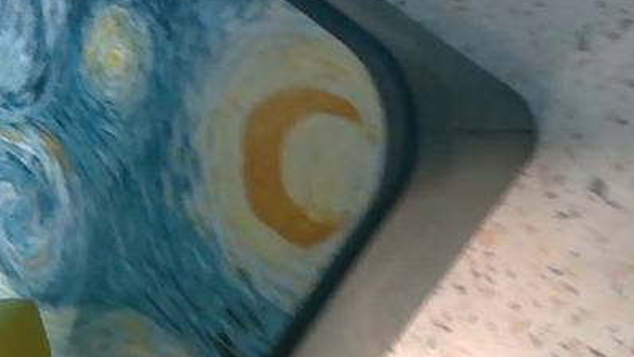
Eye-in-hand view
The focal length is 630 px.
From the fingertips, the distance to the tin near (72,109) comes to 56 millimeters.
